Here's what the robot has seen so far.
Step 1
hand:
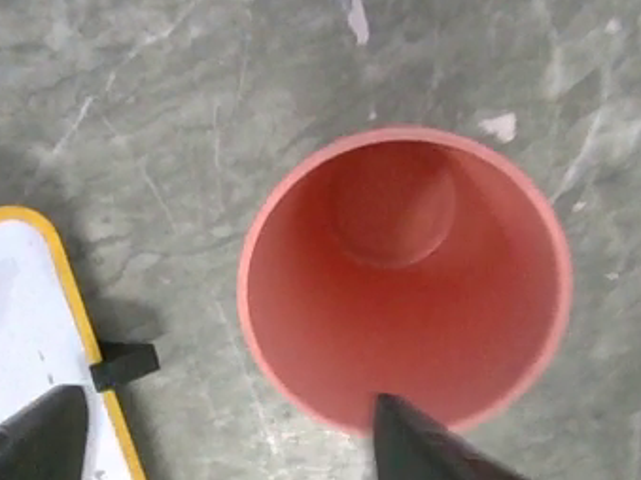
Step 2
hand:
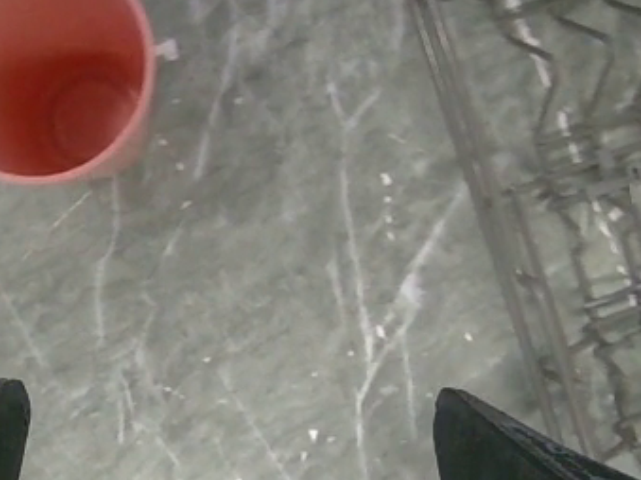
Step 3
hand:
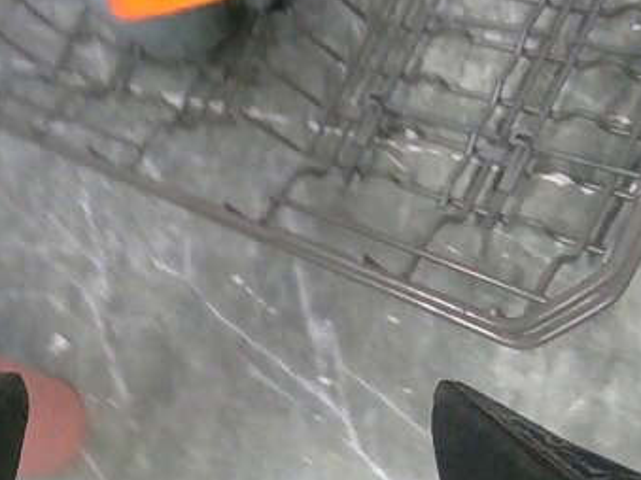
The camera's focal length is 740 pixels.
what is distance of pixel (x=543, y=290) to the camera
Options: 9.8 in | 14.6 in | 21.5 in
14.6 in

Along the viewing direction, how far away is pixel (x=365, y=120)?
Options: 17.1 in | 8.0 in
17.1 in

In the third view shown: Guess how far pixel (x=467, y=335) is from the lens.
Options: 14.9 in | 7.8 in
14.9 in

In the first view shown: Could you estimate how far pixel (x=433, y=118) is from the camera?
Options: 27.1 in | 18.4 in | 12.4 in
12.4 in

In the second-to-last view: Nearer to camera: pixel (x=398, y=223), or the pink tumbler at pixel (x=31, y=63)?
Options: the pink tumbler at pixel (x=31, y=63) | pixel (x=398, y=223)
the pink tumbler at pixel (x=31, y=63)

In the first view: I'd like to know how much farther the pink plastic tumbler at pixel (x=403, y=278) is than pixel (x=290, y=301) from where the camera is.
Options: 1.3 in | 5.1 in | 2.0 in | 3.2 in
3.2 in

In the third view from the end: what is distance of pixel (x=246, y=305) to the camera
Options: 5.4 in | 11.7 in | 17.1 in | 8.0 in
8.0 in

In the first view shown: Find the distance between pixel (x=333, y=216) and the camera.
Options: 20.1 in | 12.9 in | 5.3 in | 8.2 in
12.9 in

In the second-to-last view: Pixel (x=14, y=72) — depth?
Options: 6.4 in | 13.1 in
13.1 in

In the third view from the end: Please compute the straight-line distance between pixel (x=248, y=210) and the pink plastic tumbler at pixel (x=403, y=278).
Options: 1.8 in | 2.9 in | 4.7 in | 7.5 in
2.9 in

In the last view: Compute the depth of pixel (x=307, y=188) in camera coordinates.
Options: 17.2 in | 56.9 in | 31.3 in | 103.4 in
17.2 in

